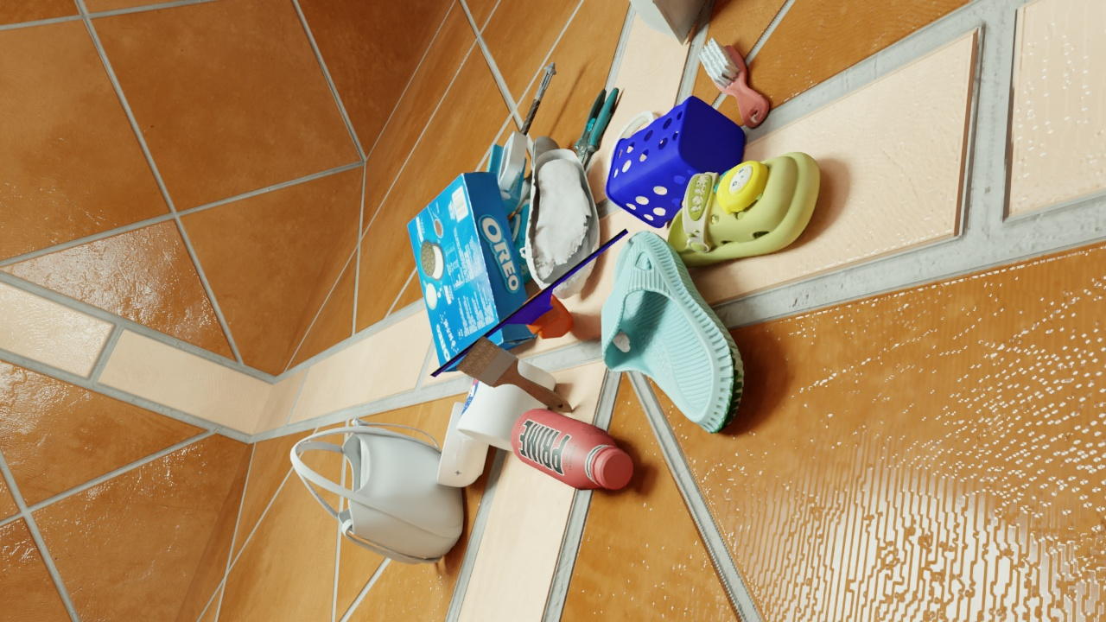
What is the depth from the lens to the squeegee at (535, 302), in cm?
88.9
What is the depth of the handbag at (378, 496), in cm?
100.0
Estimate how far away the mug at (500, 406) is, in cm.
92.6
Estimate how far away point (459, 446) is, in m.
0.96
